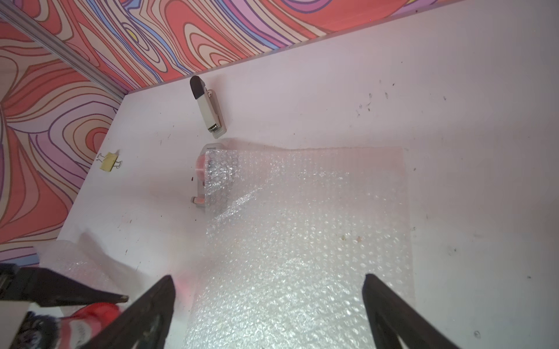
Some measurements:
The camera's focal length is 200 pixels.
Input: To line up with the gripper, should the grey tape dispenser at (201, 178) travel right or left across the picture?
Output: Right.
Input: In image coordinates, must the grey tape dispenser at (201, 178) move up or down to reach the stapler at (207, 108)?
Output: Up.
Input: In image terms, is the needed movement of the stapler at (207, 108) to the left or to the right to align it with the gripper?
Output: Right.
